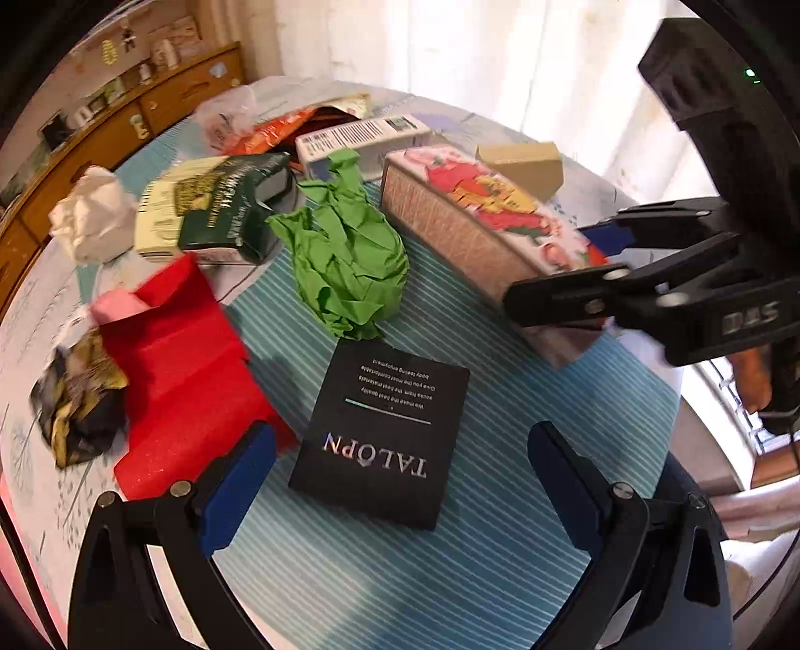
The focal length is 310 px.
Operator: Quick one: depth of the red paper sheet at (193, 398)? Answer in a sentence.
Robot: The camera is 10.8 centimetres from the red paper sheet.
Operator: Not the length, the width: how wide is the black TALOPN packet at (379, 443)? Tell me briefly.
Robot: The black TALOPN packet at (379, 443): about 5.9 centimetres.
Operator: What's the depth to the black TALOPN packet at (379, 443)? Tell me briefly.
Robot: 11.6 centimetres.
